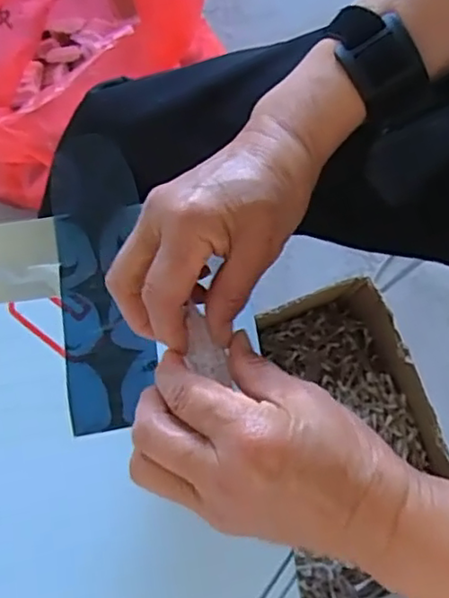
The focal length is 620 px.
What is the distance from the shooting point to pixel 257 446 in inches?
10.39

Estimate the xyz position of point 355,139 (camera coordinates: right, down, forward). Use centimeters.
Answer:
(6.8, -8.4, 32.1)

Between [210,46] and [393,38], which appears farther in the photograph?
[210,46]

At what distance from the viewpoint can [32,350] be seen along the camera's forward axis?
0.41m

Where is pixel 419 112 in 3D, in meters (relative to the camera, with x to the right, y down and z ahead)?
(0.099, -0.096, 0.314)

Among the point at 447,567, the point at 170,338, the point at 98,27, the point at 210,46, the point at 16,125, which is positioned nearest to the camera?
the point at 447,567

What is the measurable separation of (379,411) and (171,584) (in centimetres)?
43.7

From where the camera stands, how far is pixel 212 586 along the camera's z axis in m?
0.38

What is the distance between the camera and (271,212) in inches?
11.82

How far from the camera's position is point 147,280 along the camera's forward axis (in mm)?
301

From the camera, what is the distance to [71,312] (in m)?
0.41

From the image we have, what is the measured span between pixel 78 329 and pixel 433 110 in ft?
0.83

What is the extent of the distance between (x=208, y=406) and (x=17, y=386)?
0.18 metres

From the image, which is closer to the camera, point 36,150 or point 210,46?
point 36,150

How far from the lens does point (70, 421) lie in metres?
0.40

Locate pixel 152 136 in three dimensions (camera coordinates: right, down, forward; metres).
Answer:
(-0.049, -0.110, 0.407)

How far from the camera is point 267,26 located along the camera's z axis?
3.244 ft

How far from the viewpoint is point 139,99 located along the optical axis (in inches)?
16.53

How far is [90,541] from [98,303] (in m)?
0.14

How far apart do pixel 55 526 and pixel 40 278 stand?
0.507 ft

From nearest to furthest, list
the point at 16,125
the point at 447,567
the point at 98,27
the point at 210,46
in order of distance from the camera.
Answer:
the point at 447,567 < the point at 16,125 < the point at 210,46 < the point at 98,27

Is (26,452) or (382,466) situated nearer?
(382,466)

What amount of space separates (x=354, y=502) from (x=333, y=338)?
54.7 centimetres
